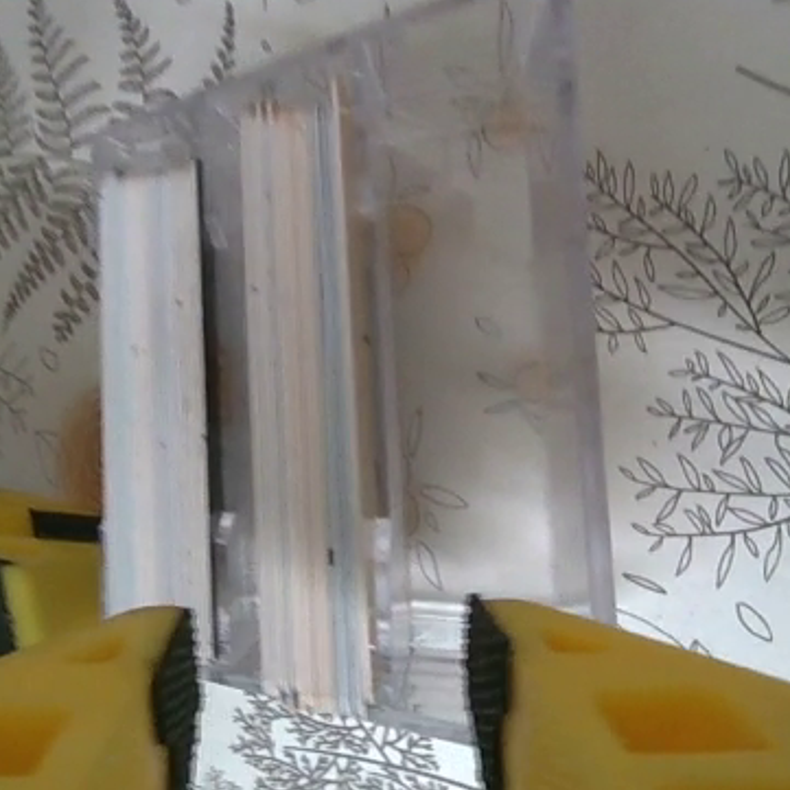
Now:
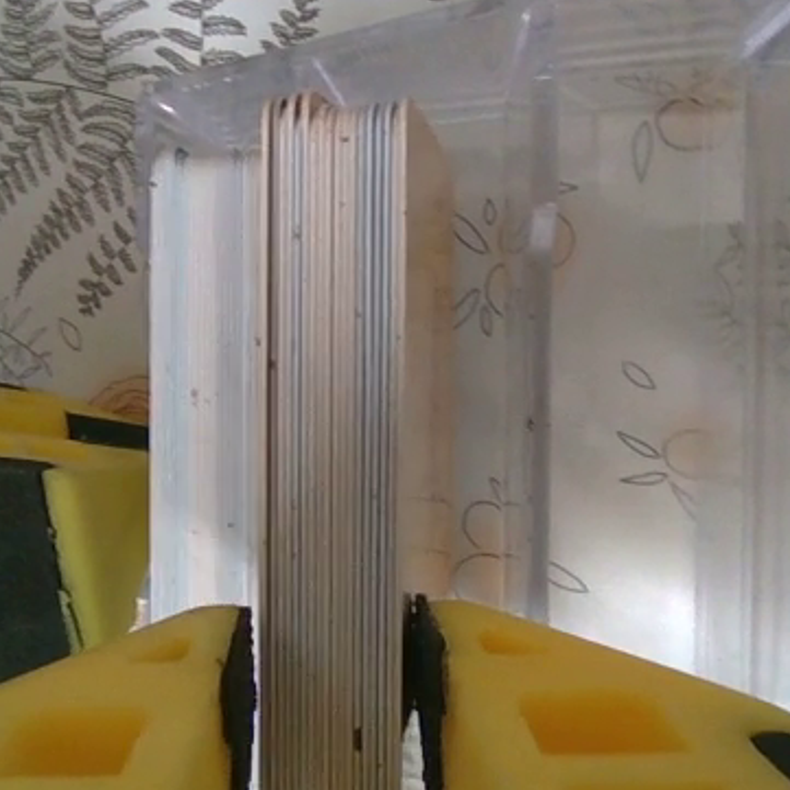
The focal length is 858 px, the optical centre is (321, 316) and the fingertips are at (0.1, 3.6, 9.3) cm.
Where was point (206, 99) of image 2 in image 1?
[144, 126]
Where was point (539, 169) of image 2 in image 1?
[399, 176]
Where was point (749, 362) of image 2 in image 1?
[565, 306]
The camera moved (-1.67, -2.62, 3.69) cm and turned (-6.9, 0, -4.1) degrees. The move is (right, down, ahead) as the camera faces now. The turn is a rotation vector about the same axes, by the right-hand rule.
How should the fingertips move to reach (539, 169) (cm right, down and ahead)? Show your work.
Match in image 1: (399, 176)
Lens distortion: small
With the camera's turn undone = (399, 176) rotated by (6.9, 0, 4.1) degrees = (415, 74)
Disparity in x = 415 − 539 = -124 px
Pixels from centre = 415 − 321 = 94 px
Depth = (focal length × move right − pixels from centre × move ahead) ÷ disparity = (858 × (-1.67) − 94 × 3.69) ÷ (-124) = (-1432.86 − 346.86) ÷ (-124) = -1779.72 ÷ (-124) = 14.4 cm
Right of the camera = (x − centre x) × depth ÷ focal length = (539 − 321) × 14.4 ÷ 858 = 3.7 cm
Down from the camera = (y − centre y) × depth ÷ focal length = (169 − 316) × 14.4 ÷ 858 = -2.5 cm
Offset = (right, down, depth) − fingertips = (3.7, -2.5, 14.4) − (0.1, 3.6, 9.3) = (3.6, -6.1, 5.1) cm
Between the fingers? no
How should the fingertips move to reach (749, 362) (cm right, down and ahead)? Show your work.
Match in image 1: (565, 306)
Lens distortion: small
With the camera's turn undone = (565, 306) rotated by (6.9, 0, 4.1) degrees = (571, 220)
Disparity in x = 571 − 749 = -178 px
Pixels from centre = 571 − 321 = 250 px
Depth = (focal length × move right − pixels from centre × move ahead) ÷ disparity = (858 × (-1.67) − 250 × 3.69) ÷ (-178) = (-1432.86 − 922.5) ÷ (-178) = -2355.36 ÷ (-178) = 13.2 cm
Right of the camera = (x − centre x) × depth ÷ focal length = (749 − 321) × 13.2 ÷ 858 = 6.6 cm
Down from the camera = (y − centre y) × depth ÷ focal length = (362 − 316) × 13.2 ÷ 858 = 0.7 cm
Offset = (right, down, depth) − fingertips = (6.6, 0.7, 13.2) − (0.1, 3.6, 9.3) = (6.5, -2.9, 3.9) cm
Between the fingers? no
